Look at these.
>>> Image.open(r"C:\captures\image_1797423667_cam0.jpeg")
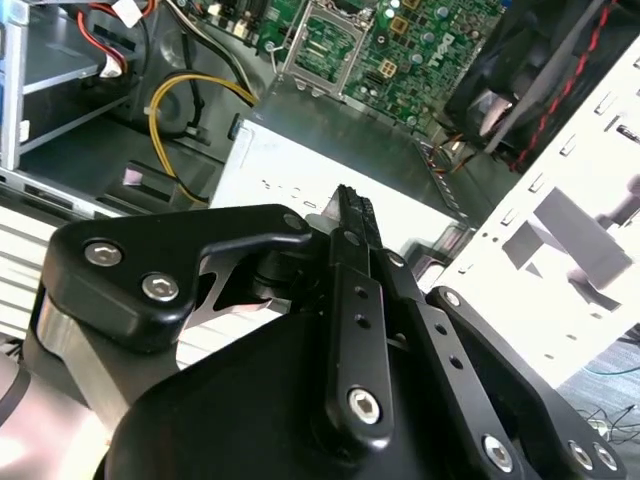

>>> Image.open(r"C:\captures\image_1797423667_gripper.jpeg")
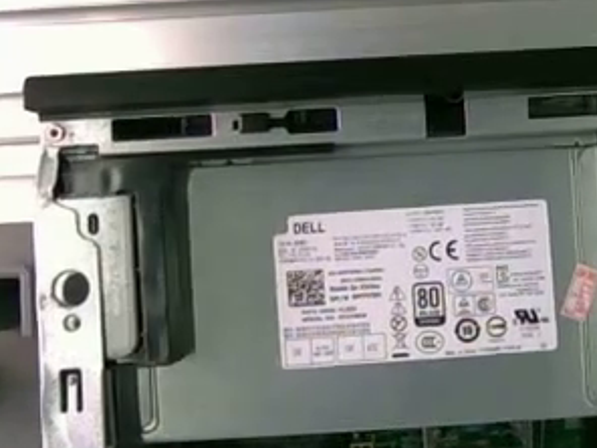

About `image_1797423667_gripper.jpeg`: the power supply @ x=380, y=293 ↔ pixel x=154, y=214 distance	6.5 centimetres
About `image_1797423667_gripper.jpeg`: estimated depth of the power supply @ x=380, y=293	22.3 centimetres
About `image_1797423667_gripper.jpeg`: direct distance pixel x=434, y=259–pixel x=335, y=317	3.2 centimetres
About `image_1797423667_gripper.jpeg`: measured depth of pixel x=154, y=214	22.0 centimetres
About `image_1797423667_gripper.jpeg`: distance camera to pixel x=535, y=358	21.8 centimetres
